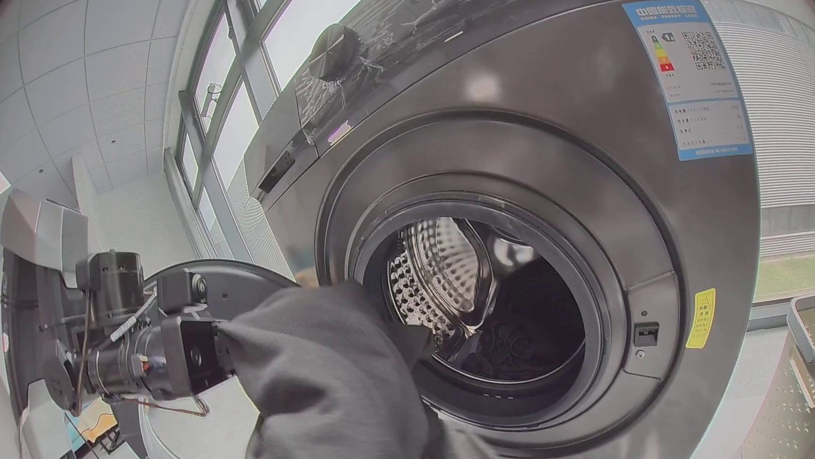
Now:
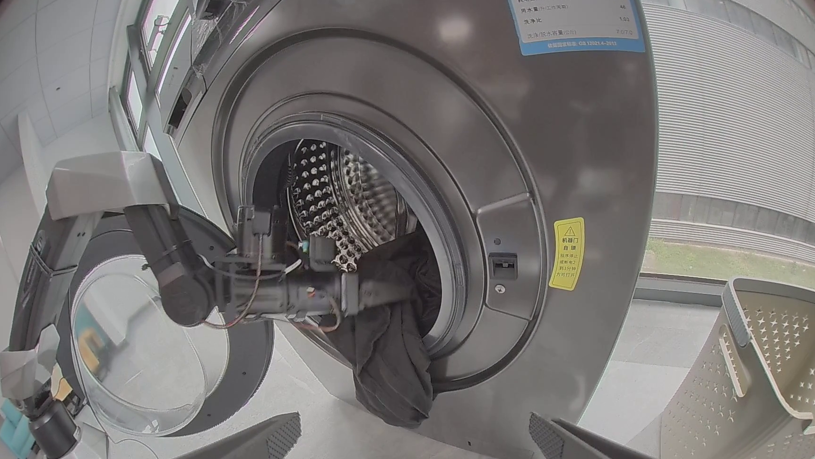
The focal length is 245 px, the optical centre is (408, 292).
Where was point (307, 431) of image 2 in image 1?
out of view
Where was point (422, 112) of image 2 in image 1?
[587, 201]
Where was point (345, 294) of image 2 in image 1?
moved
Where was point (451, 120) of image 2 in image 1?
[615, 210]
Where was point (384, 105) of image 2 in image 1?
[548, 191]
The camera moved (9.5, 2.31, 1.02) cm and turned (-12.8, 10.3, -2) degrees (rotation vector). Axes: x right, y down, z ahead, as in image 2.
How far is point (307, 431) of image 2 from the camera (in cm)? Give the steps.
Match in image 1: out of view, so can't triangulate
Estimated depth ≈ 61.2 cm
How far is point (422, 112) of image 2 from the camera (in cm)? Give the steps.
Match in image 1: (587, 201)
Lens distortion: too large to triangulate
Estimated depth ≈ 13.7 cm
